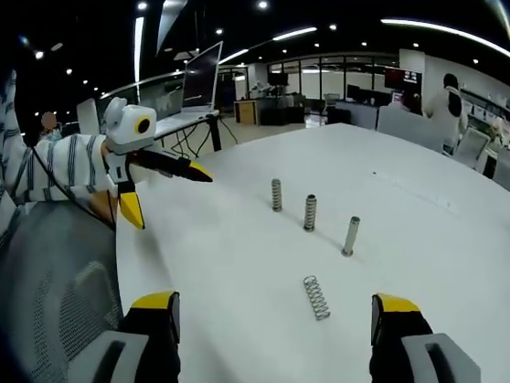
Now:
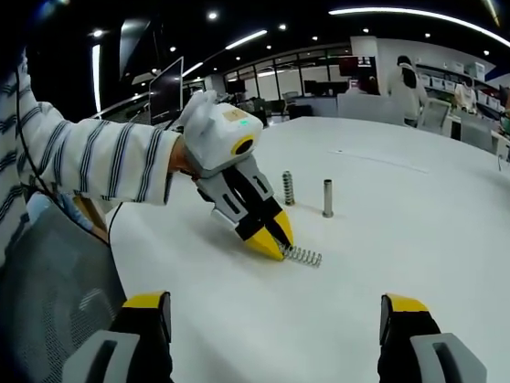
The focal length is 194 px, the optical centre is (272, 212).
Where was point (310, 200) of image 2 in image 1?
[331, 232]
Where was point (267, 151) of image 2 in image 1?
[297, 157]
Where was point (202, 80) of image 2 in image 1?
[246, 67]
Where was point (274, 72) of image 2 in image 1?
[319, 71]
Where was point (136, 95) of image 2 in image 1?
[177, 71]
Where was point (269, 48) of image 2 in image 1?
[316, 46]
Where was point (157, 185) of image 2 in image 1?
moved
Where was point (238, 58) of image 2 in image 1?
[284, 50]
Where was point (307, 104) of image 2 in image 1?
[347, 109]
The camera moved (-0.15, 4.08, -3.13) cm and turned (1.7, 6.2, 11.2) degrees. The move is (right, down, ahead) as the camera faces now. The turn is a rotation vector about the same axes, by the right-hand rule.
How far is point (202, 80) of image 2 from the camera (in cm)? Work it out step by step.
Same point in image 1: (246, 67)
Lens distortion: too large to triangulate
Estimated depth ≈ 490.8 cm
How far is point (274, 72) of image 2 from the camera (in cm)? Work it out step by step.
Same point in image 1: (319, 71)
Lens distortion: too large to triangulate
Estimated depth ≈ 486.2 cm
